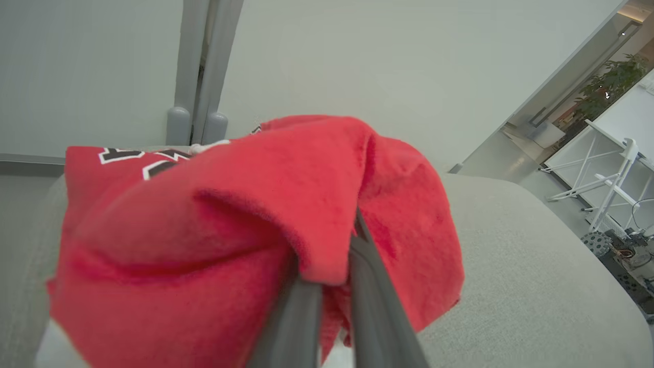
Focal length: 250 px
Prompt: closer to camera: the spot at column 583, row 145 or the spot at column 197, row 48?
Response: The spot at column 197, row 48.

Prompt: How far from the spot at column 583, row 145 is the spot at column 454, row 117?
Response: 3305 mm.

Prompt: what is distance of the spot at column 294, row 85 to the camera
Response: 547 mm.

